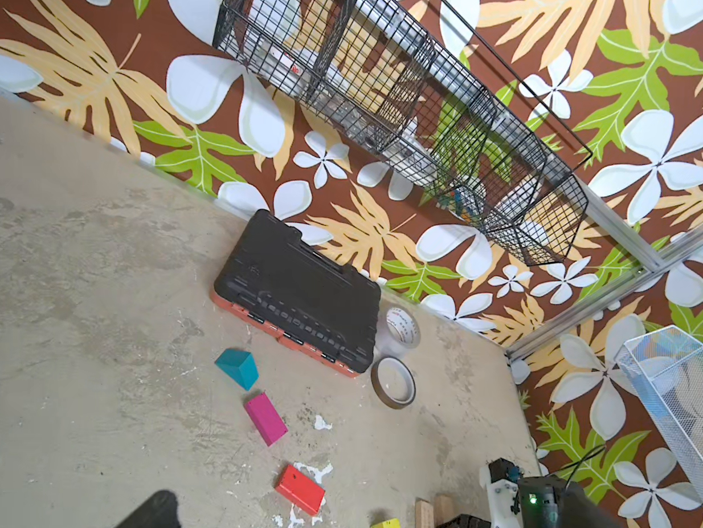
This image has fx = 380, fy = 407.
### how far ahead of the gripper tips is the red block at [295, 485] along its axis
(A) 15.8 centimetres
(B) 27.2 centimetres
(B) 27.2 centimetres

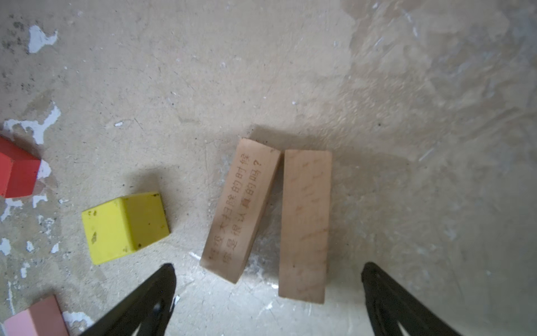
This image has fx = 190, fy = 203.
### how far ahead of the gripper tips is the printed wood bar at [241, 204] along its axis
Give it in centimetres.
2.5 centimetres

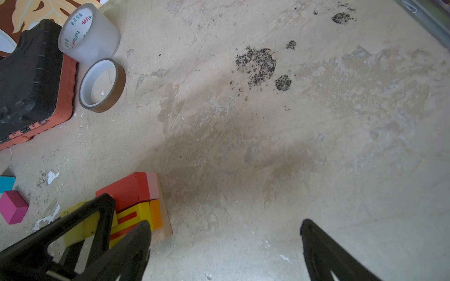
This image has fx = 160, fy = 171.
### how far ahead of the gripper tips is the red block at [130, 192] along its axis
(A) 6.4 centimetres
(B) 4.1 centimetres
(A) 6.4 centimetres

